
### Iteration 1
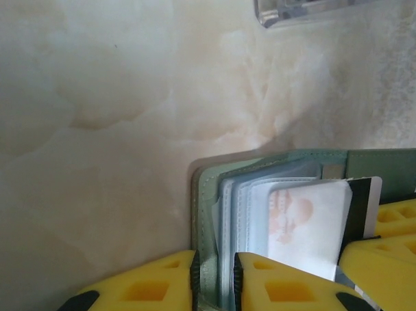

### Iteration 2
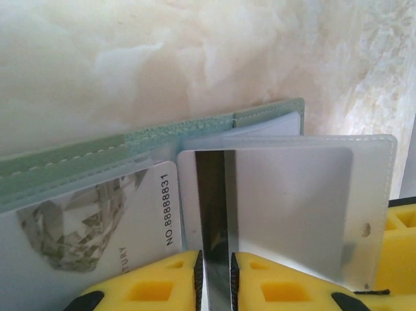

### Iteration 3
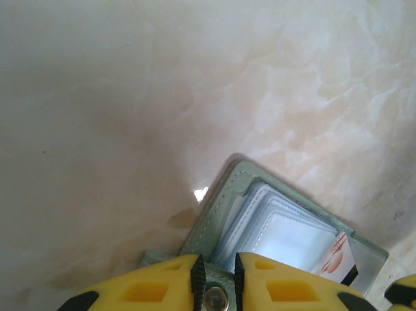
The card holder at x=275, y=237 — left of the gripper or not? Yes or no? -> no
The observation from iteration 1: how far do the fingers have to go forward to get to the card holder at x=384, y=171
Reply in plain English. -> The axial distance from the jaws to the card holder at x=384, y=171 is 6.2 centimeters.
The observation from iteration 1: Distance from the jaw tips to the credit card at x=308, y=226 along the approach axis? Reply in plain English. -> The approach depth from the fingertips to the credit card at x=308, y=226 is about 2.4 centimeters.
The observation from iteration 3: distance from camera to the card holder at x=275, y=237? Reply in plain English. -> The camera is separated from the card holder at x=275, y=237 by 10.5 centimeters.
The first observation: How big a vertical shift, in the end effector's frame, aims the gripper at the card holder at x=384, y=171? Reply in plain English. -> The up/down move of the end effector in its own frame that lines it up with the card holder at x=384, y=171 is 0.5 centimeters up.
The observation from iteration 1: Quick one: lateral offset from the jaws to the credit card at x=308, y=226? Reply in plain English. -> The left/right gap between the gripper fingers and the credit card at x=308, y=226 measures 4.0 centimeters to the right.
